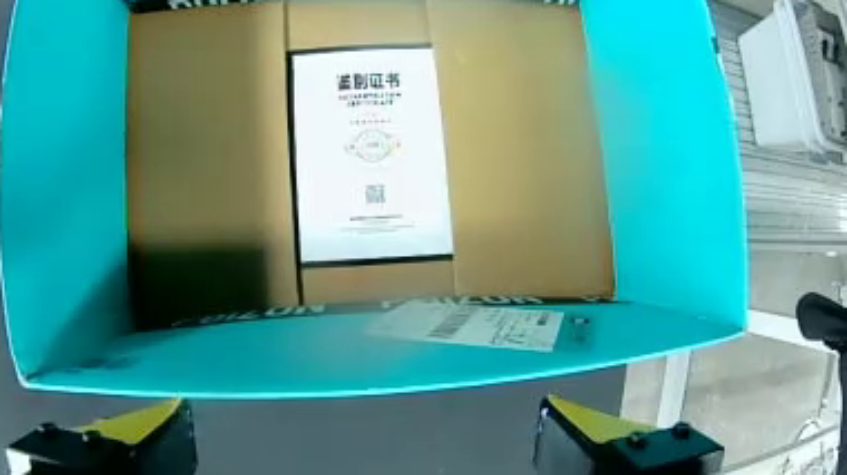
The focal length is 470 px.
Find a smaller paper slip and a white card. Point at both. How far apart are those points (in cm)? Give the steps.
Smaller paper slip: pixel (444, 324), depth ≈ 26.8 cm
White card: pixel (371, 152), depth ≈ 34.8 cm
Offset in the image plane ≈ 12.3 cm
Depth offset = 34.8 − 26.8 = 8.0 cm
Total distance = √(offset in the image plane² + depth offset²) = √(12.3² + 8.0²) = 14.7 cm
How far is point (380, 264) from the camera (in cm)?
34.9
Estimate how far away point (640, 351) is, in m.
0.20
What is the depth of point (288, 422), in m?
0.35
